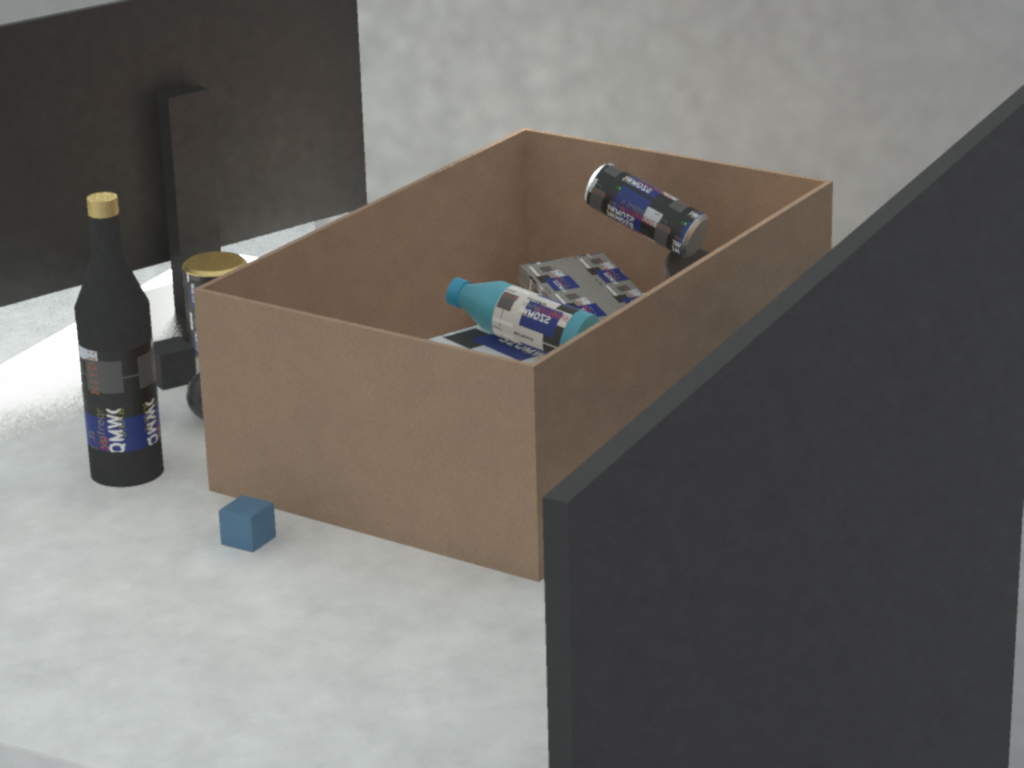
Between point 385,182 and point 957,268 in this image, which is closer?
point 957,268

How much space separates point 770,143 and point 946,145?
226 mm

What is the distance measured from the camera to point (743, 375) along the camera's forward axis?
2.093 meters

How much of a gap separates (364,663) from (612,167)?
76.7cm

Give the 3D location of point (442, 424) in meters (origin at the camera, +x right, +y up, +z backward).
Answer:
(-0.065, -0.038, -2.459)

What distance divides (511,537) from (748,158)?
925 mm

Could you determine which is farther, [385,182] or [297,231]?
[297,231]

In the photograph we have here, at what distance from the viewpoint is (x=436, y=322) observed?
2951 mm

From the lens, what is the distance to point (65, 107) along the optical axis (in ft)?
9.600

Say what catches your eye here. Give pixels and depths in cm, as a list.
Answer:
- can (647, 210): 283.3 cm

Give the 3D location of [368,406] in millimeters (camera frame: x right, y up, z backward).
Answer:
(-138, -22, -2504)

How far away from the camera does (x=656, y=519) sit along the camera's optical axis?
6.497 ft

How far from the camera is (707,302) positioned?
263.9 cm

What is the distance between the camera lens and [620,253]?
3016 mm

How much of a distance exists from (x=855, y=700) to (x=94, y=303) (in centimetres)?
84.5

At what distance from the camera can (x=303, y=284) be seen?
2723mm

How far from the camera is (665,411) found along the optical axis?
1972mm

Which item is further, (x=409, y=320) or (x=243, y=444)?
(x=409, y=320)
